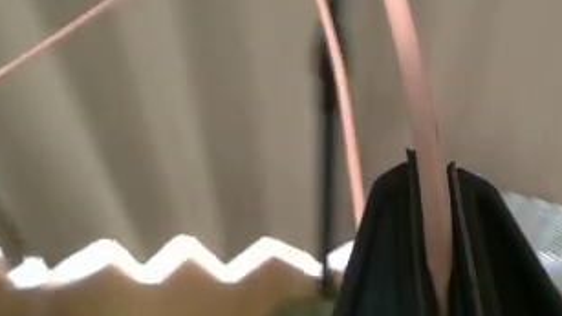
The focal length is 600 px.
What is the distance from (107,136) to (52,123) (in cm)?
8.0

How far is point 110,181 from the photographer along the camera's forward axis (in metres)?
1.113

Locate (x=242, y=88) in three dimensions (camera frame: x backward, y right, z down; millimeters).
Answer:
(-978, -55, -107)

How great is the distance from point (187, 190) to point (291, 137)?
0.229 metres

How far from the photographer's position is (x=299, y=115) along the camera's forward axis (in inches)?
40.73

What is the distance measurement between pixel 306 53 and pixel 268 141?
0.644 ft

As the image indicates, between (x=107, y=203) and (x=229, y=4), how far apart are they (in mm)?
485

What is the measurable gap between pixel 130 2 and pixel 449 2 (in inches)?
16.98

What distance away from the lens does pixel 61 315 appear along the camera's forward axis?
118.4 cm

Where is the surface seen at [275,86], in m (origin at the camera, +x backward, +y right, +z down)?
(-0.981, -0.004, -0.112)

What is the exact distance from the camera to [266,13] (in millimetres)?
877

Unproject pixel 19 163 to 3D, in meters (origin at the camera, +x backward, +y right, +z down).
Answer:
(-1.055, -0.415, 0.013)

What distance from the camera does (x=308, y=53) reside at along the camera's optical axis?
3.076 ft

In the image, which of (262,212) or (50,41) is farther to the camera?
(262,212)

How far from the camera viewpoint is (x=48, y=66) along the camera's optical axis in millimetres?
920

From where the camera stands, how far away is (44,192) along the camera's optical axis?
1116 mm

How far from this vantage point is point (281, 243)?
1.272 m

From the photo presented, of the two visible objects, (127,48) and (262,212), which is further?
(262,212)

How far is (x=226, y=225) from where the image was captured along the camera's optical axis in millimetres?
1242

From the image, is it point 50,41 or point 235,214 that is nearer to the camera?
point 50,41

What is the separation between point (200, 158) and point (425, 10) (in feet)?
1.551
